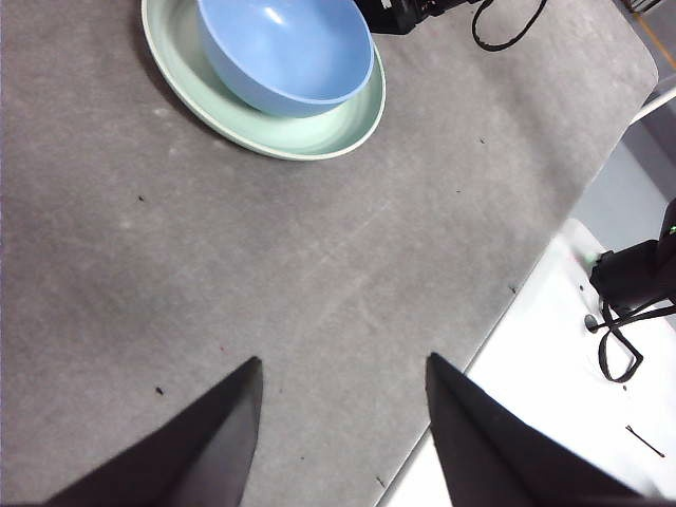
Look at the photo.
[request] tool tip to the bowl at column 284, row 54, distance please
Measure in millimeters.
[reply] 352
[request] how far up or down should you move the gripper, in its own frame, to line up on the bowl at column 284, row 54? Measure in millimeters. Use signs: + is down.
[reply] -87
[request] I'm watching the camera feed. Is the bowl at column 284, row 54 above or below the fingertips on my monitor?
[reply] above
